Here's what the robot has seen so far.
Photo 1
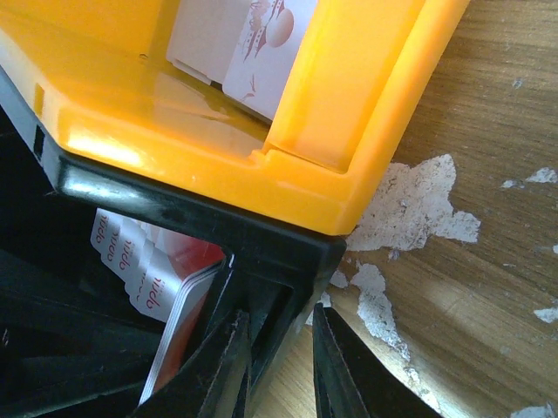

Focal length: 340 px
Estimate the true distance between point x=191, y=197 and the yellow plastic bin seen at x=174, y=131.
0.015 metres
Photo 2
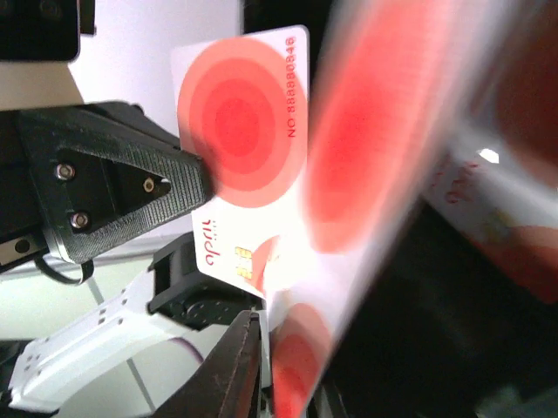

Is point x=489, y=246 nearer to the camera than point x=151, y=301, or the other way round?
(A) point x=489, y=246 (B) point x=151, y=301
(A)
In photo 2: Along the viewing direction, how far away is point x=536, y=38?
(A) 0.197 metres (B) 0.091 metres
(B)
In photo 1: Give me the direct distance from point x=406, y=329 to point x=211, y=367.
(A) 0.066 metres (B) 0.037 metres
(A)
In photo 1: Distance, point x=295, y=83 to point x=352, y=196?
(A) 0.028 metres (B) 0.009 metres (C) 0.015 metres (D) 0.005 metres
(A)
